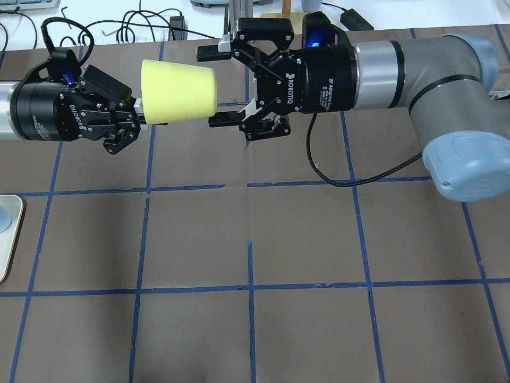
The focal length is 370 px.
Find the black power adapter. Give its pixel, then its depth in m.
(350, 18), 1.163 m
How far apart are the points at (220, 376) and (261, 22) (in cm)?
63.1
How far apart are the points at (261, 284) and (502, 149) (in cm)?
54.8
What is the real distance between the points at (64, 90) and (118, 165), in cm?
48.7
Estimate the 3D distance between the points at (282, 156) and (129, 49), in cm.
57.2
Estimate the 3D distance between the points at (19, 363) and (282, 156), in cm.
71.5
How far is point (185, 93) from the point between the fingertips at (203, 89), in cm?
2.6
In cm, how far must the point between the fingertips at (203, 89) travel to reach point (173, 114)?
4.6
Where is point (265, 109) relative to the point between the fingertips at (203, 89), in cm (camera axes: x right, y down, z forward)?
7.3, 2.3, 0.3
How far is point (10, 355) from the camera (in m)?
0.755
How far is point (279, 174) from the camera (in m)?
0.894
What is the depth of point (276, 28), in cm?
38.0
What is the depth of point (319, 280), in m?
0.786
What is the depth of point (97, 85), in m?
0.436
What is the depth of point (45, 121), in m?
0.453
